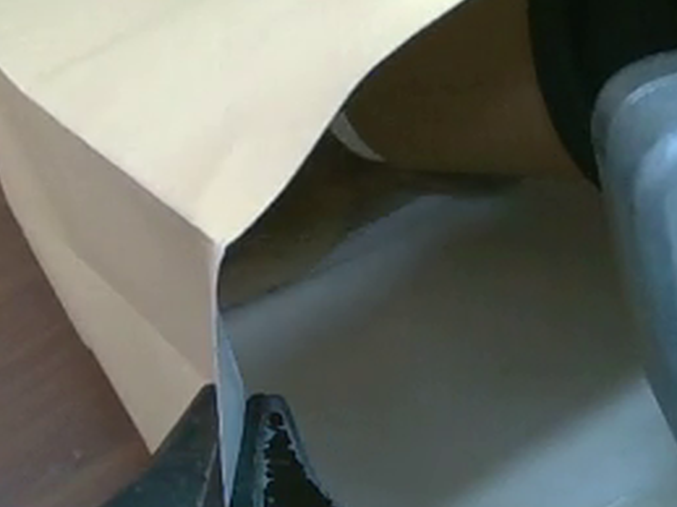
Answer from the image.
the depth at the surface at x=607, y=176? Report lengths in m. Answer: The camera is 0.104 m from the surface at x=607, y=176.
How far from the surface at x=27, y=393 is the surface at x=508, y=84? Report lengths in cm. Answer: I'd say 22.6 cm.
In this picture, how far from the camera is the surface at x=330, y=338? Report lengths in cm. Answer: About 35.7 cm.
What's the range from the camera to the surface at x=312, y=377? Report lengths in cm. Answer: Approximately 35.2 cm.
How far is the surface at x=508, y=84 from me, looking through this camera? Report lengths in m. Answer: The depth is 0.242 m.
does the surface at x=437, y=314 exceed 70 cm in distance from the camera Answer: nope
